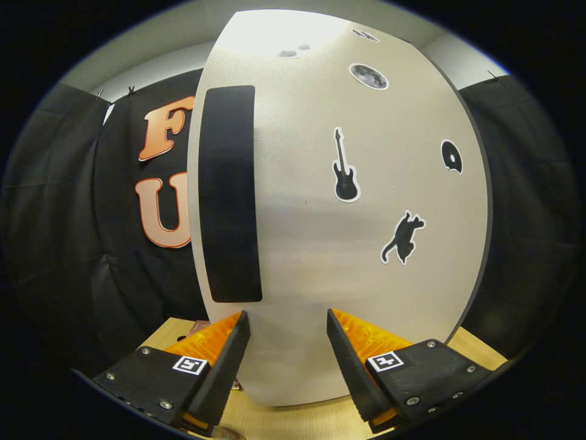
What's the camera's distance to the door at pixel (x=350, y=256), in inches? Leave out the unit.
6.0

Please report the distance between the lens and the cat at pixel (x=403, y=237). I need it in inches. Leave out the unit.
6.2

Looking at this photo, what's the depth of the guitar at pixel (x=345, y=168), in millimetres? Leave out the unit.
145

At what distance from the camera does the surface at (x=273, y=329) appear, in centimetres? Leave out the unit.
15.1

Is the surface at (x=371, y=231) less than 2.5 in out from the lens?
Nope

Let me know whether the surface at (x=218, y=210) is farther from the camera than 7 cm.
Yep

